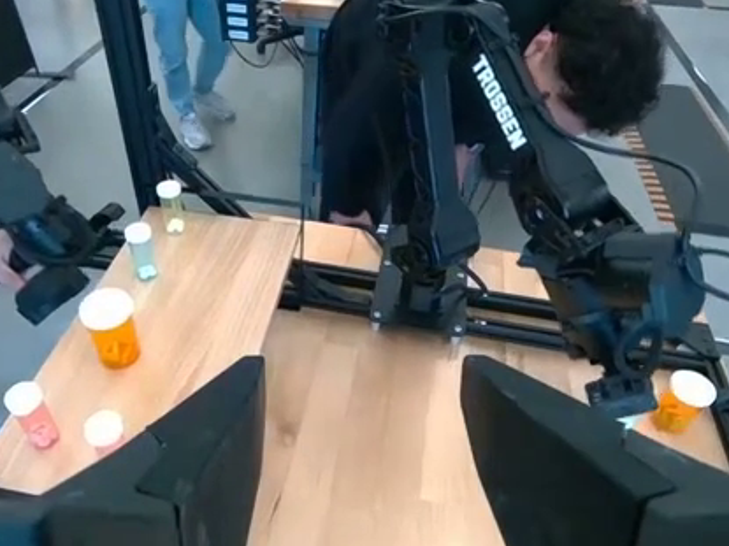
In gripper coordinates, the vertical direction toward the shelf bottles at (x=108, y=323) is down.
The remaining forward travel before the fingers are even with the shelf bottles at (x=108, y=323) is 0.354 metres.
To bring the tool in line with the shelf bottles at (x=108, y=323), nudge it left.
